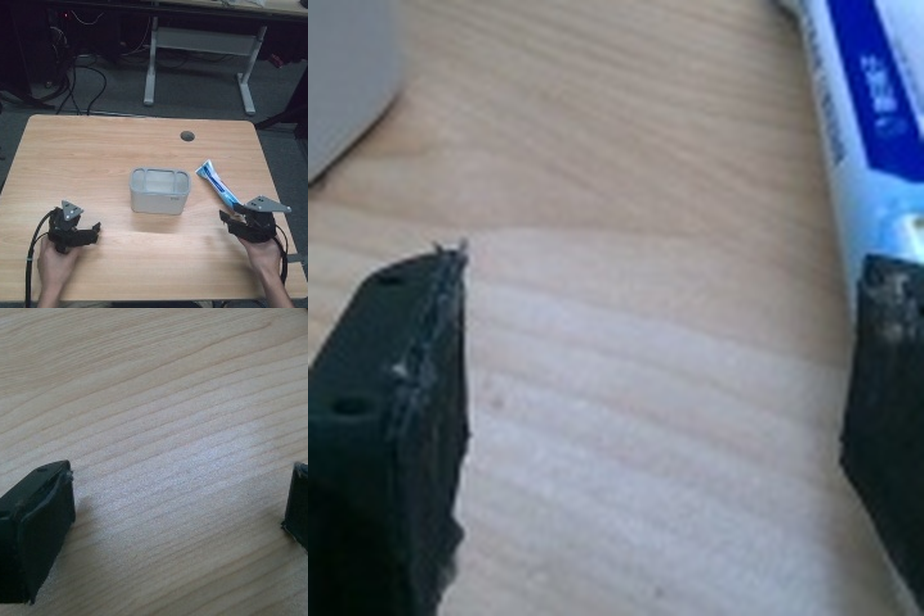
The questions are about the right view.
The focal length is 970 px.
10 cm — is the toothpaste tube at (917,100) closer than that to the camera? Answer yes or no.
no
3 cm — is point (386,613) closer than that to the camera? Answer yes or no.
no
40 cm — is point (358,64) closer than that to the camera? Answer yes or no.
yes
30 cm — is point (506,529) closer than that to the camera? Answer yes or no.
yes
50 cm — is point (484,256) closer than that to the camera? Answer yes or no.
yes
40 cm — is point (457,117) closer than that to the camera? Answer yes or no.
yes
